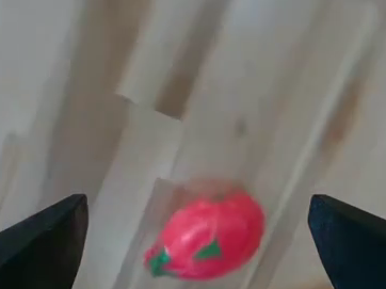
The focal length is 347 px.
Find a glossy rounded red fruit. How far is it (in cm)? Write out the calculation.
Location: (207, 239)
Edge pixels: (196, 200), (211, 278)
Apparent size = √((211 − 196)² + (278 − 200)²) = 79 px
Real size ≈ 4.6 cm
Depth = focal length × real size / apparent size = 347 × 4.6 / 79 = 20.2 cm
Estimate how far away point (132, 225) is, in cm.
23.8
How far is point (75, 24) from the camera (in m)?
0.223
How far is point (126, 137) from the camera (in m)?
0.230
